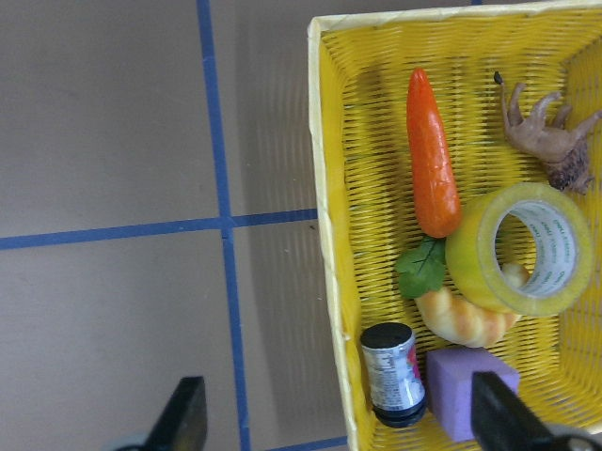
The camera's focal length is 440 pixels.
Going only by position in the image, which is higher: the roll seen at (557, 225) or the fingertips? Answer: the roll seen at (557, 225)
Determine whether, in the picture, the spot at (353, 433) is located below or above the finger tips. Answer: below
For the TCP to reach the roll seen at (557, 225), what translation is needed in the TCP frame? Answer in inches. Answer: right 8.1 inches, then up 1.3 inches, then forward 8.7 inches
